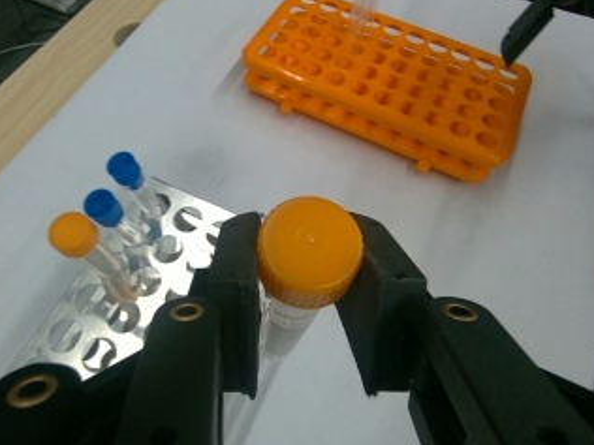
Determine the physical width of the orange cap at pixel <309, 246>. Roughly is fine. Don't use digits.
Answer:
Two centimetres.
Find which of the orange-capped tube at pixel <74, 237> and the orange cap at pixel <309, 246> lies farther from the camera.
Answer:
The orange-capped tube.
